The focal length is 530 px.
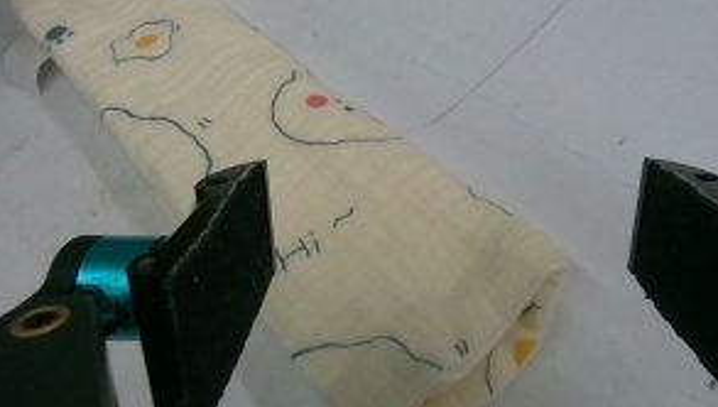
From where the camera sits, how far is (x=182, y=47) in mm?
220

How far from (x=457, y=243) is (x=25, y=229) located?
0.180 meters

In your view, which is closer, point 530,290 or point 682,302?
point 682,302

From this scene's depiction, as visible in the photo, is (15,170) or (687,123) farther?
(15,170)

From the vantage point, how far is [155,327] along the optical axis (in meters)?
0.068

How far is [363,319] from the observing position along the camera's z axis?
13.3 centimetres

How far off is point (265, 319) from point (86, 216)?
11.2 cm

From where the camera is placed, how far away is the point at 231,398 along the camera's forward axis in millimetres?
162

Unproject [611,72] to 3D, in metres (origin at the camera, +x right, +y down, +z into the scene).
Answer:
(0.089, -0.046, 0.180)

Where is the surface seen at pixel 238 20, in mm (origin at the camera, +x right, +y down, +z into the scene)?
(-51, -78, 227)

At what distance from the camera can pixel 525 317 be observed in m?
0.134

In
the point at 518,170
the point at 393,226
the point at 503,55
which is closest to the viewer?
the point at 393,226

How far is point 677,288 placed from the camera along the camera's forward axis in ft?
0.288

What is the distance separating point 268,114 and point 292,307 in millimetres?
75

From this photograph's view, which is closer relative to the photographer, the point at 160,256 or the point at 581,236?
the point at 160,256

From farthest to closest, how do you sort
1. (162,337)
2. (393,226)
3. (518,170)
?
(518,170) > (393,226) > (162,337)

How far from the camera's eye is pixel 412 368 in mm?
120

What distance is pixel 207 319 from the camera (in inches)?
2.98

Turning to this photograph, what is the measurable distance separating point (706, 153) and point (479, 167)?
2.75 inches

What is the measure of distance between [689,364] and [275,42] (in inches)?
7.20

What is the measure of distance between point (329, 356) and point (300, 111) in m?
0.087

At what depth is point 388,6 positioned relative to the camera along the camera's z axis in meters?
0.232

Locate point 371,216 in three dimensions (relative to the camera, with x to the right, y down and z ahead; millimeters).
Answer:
(4, 4, 154)
